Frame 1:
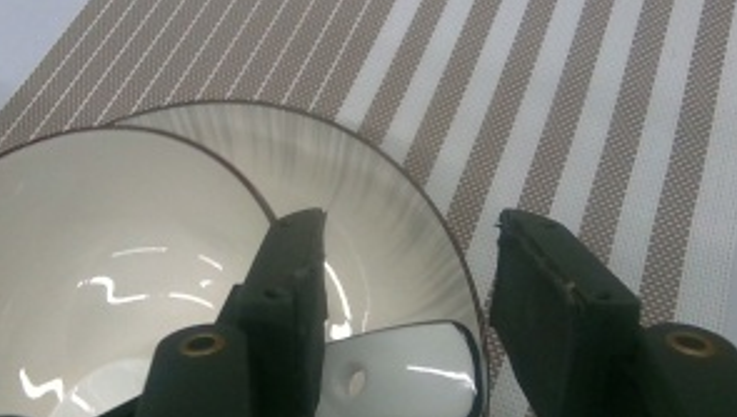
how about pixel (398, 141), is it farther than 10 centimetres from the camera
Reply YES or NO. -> YES.
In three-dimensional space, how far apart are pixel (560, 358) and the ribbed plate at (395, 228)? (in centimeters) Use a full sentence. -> Measured in 3D, the distance from pixel (560, 358) to the ribbed plate at (395, 228) is 10 centimetres.
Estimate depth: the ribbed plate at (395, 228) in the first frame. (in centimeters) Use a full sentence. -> As far as I can tell, the ribbed plate at (395, 228) in the first frame is 18 centimetres from the camera.
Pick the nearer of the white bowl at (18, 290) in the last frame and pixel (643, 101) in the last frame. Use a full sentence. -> For the white bowl at (18, 290) in the last frame versus pixel (643, 101) in the last frame, closer to the camera is the white bowl at (18, 290) in the last frame.
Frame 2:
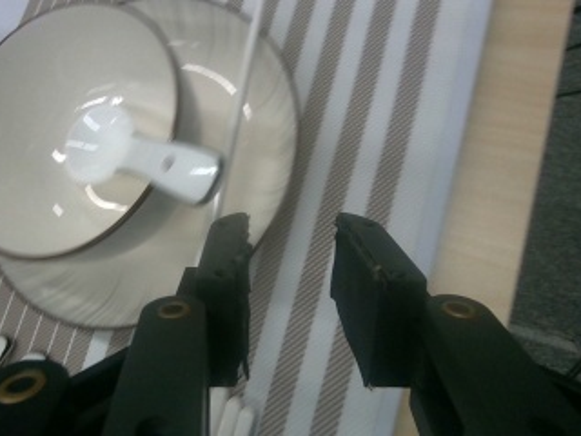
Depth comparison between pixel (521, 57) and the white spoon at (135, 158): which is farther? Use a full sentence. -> Of pixel (521, 57) and the white spoon at (135, 158), the more remote from the camera is pixel (521, 57).
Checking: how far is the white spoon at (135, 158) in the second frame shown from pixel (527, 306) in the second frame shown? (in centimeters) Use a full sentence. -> The distance from the white spoon at (135, 158) in the second frame shown to pixel (527, 306) in the second frame shown is 81 centimetres.
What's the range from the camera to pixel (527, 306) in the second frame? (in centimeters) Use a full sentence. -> The image puts pixel (527, 306) in the second frame at a depth of 76 centimetres.
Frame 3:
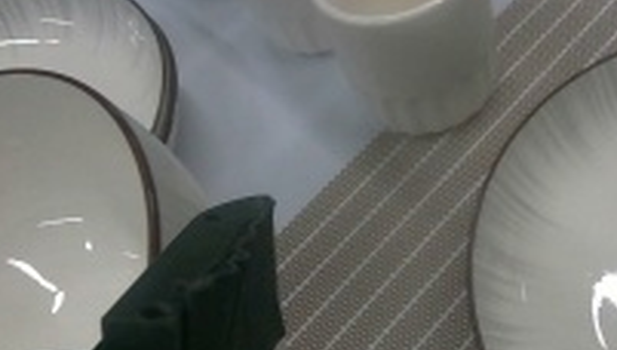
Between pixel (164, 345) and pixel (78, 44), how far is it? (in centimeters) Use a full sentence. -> The actual distance between pixel (78, 44) and pixel (164, 345) is close to 30 centimetres.
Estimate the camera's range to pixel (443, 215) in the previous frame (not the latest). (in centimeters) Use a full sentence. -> Relative to the camera, pixel (443, 215) in the previous frame (not the latest) sits at a depth of 19 centimetres.
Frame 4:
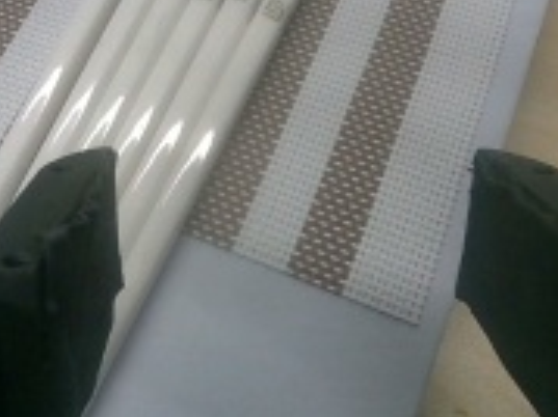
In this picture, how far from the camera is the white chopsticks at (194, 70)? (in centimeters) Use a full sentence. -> Along the camera's viewing axis, the white chopsticks at (194, 70) are 14 centimetres out.
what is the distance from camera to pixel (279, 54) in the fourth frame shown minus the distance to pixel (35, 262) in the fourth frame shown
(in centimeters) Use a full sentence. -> The depth gap between pixel (35, 262) in the fourth frame shown and the farther pixel (279, 54) in the fourth frame shown is 8 centimetres.
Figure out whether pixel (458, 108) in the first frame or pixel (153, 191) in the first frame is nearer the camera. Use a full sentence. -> Between pixel (153, 191) in the first frame and pixel (458, 108) in the first frame, the lens is nearest to pixel (153, 191) in the first frame.
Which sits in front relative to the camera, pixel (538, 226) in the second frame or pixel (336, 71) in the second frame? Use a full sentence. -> When pixel (538, 226) in the second frame and pixel (336, 71) in the second frame are compared by distance to the camera, the closer is pixel (336, 71) in the second frame.
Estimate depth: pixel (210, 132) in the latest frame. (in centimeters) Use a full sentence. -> Relative to the camera, pixel (210, 132) in the latest frame sits at a depth of 14 centimetres.
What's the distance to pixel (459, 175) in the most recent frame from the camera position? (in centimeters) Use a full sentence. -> Along the camera's viewing axis, pixel (459, 175) in the most recent frame is 14 centimetres out.
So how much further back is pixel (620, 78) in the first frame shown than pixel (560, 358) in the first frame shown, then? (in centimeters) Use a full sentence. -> Behind pixel (560, 358) in the first frame shown, at a greater camera distance, sits pixel (620, 78) in the first frame shown, by 14 centimetres.
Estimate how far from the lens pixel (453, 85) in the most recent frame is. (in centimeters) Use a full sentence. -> Pixel (453, 85) in the most recent frame is at a depth of 15 centimetres.
